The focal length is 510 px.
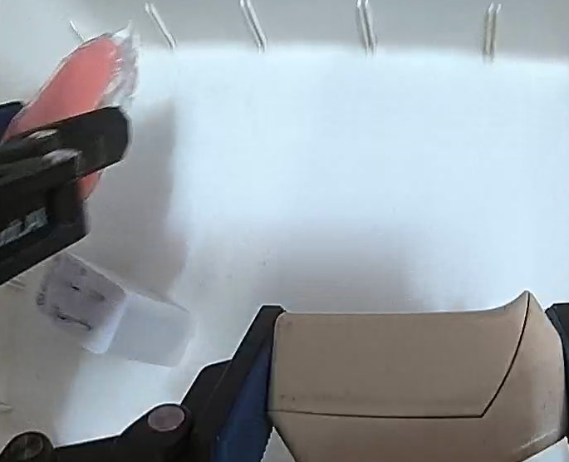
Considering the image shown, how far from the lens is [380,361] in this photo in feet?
0.28

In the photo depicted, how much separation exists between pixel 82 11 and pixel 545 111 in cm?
24.5

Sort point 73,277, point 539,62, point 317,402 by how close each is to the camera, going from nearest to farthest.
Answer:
point 317,402
point 73,277
point 539,62

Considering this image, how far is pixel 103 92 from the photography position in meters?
0.16

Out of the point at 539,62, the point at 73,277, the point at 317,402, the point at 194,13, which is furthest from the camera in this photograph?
the point at 194,13

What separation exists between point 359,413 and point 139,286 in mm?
172

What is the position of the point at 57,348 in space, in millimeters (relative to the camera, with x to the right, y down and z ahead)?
(-117, 59, 238)

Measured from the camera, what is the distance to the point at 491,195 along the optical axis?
19.6cm

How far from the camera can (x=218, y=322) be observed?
0.709ft

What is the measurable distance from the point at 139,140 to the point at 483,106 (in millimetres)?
171

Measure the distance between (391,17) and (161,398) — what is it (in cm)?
19.5

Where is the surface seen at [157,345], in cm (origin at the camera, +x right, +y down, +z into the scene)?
(-5.2, 4.5, 19.7)

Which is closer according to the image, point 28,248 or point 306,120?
point 28,248

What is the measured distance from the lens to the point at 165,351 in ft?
0.67

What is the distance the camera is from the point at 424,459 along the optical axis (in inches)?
2.89

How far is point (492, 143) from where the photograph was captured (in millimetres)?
201

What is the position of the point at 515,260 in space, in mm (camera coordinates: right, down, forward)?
(89, 13, 185)

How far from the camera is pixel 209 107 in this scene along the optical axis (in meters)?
0.25

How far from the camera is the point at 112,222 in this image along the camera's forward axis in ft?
0.81

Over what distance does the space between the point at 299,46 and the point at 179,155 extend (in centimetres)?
7.9

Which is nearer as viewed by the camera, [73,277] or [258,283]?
[73,277]

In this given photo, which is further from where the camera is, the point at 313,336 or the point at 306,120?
the point at 306,120

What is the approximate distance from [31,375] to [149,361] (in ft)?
0.29
